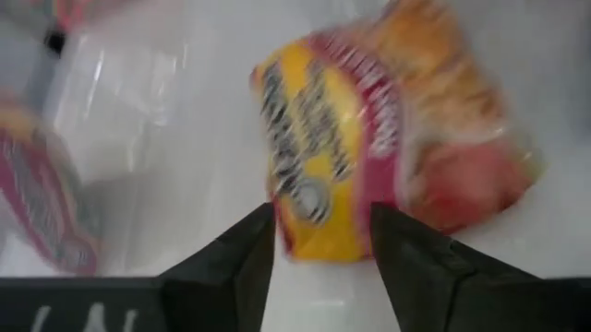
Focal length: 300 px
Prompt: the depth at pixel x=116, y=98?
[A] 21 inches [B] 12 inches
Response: B

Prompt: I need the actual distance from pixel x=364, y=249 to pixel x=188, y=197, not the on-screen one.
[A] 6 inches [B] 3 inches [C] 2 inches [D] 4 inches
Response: A

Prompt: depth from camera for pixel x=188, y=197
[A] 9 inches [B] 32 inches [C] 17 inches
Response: A

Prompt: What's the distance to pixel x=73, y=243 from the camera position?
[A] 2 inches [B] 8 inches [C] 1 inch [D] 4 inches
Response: B

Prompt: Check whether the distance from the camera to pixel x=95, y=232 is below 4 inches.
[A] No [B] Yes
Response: A

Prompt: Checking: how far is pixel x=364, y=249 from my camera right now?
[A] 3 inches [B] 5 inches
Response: B

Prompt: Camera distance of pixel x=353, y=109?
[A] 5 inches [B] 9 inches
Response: A

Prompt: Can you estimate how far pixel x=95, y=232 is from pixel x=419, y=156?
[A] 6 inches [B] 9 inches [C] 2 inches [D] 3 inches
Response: B

